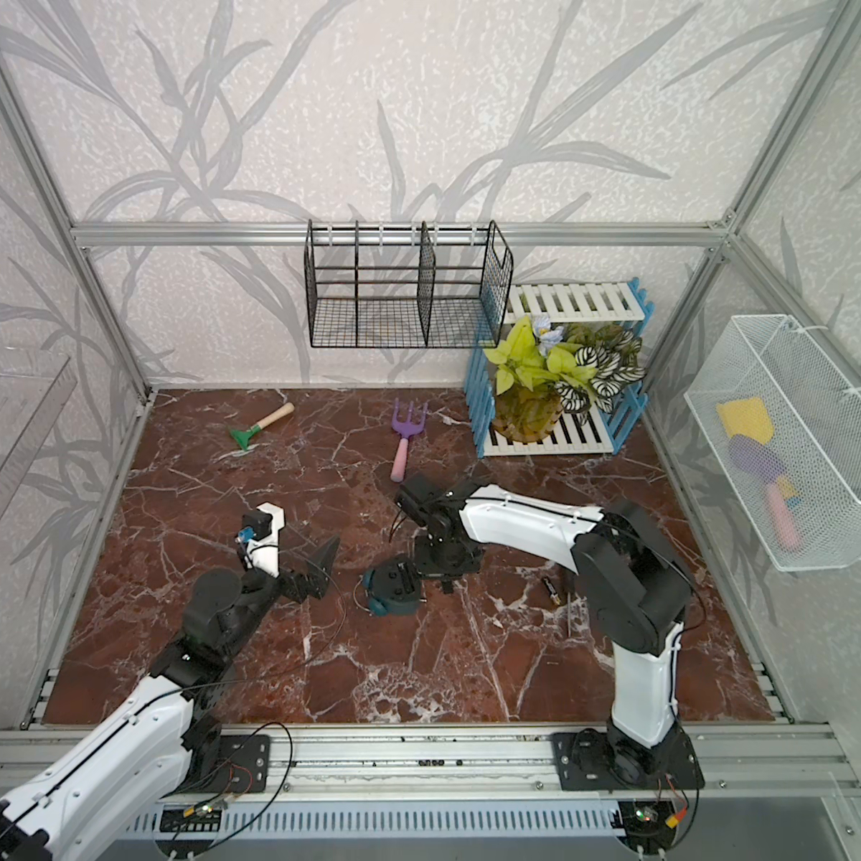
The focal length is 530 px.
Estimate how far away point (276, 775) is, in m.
0.75
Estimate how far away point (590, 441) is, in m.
1.11
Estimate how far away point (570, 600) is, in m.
0.90
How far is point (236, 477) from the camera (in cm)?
107.8
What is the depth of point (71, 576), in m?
0.99
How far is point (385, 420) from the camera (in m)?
1.17
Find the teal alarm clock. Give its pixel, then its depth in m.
(392, 589), 0.869 m
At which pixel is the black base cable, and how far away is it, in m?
(277, 724), 0.721 m
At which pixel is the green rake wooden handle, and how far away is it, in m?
(245, 436), 1.143 m
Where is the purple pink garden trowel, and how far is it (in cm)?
(749, 453), 89.4 cm
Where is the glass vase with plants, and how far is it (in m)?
(542, 368), 0.939 m
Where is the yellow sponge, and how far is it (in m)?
(757, 426), 0.883 m
